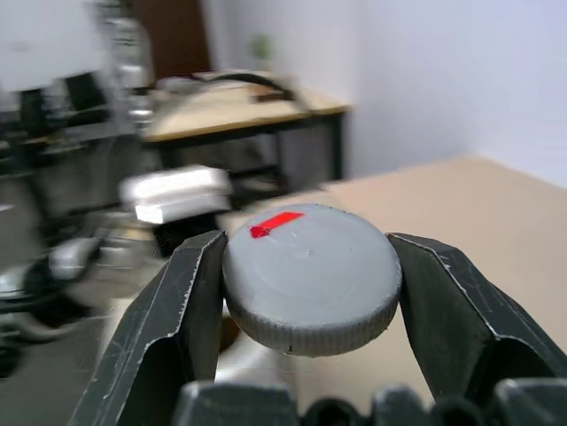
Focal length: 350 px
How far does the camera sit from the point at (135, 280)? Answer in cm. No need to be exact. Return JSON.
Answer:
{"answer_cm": 27}
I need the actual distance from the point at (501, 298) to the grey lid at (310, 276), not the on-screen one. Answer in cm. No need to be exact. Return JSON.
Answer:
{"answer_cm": 4}
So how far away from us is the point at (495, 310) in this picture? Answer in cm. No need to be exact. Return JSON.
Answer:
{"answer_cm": 6}
